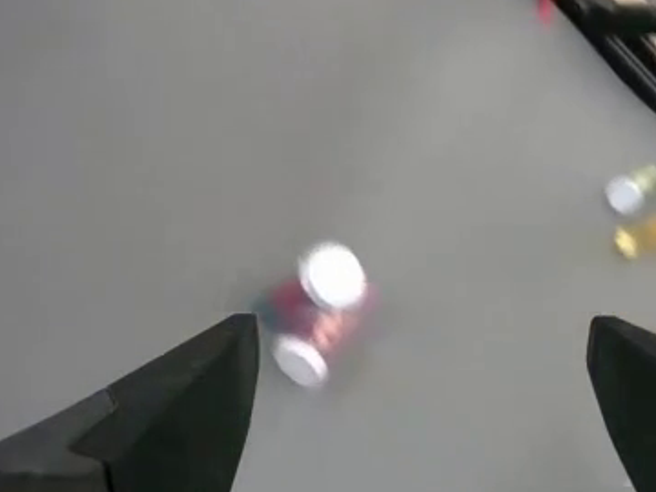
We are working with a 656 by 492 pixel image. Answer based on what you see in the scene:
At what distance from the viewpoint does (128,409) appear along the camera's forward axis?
7.1 centimetres

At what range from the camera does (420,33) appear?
1.370 ft

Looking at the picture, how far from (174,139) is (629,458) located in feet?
0.847

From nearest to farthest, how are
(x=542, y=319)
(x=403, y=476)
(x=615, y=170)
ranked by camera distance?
1. (x=403, y=476)
2. (x=542, y=319)
3. (x=615, y=170)

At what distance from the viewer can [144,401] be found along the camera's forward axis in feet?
0.241

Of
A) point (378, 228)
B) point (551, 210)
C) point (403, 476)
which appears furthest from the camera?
point (551, 210)

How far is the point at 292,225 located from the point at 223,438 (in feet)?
0.758

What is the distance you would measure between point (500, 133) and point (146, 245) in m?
0.270

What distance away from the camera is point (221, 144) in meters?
0.312

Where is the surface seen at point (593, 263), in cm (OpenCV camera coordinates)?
(20.2, 1.3, 43.5)

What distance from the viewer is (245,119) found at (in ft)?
1.061

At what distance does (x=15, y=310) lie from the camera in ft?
0.798

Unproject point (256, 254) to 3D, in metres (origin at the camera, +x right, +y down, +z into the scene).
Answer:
(-0.036, 0.004, 0.302)

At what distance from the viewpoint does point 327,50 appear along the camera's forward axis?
36.9cm

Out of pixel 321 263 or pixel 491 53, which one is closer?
pixel 321 263

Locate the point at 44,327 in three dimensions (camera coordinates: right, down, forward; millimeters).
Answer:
(-113, 32, 246)

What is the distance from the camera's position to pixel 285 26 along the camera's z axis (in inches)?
14.09

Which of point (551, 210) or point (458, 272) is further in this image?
point (551, 210)

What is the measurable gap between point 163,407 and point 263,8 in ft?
1.067

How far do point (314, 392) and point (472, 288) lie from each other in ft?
0.425

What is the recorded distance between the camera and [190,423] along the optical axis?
3.08 inches

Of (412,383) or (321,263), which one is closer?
(321,263)

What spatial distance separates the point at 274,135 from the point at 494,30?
9.46 inches
